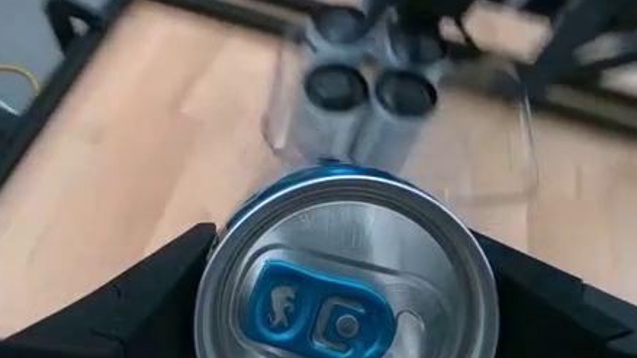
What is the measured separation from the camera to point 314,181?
78 mm

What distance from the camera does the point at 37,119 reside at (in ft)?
1.58

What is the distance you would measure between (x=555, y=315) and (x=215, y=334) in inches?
2.01

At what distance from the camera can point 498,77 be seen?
2.070ft

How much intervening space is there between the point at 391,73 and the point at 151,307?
1.093ft

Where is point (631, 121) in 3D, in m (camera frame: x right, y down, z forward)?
(0.415, -0.077, 0.634)

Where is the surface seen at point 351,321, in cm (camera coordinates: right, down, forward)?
(0.5, 2.3, 7.8)

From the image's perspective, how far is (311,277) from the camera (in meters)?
0.08

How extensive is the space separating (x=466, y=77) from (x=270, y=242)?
60.3cm

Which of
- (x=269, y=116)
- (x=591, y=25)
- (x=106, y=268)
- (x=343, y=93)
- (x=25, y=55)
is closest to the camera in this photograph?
(x=591, y=25)

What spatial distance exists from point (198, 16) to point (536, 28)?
1.588 feet

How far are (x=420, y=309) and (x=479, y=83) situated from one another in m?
0.60

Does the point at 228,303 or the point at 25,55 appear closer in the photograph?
the point at 228,303

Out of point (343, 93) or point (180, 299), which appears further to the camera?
point (343, 93)

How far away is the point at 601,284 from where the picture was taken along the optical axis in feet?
1.69

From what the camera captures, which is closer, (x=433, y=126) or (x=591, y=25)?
(x=591, y=25)

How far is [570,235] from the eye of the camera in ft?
1.77

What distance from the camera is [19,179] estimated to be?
1.509 ft

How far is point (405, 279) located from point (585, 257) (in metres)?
0.53

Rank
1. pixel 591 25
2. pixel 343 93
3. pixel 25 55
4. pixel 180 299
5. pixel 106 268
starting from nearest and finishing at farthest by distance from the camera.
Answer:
1. pixel 180 299
2. pixel 591 25
3. pixel 343 93
4. pixel 106 268
5. pixel 25 55

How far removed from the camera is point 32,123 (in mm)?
479

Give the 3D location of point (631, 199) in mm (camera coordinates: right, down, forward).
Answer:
(379, 24, 582)

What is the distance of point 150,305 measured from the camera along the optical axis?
0.217 ft
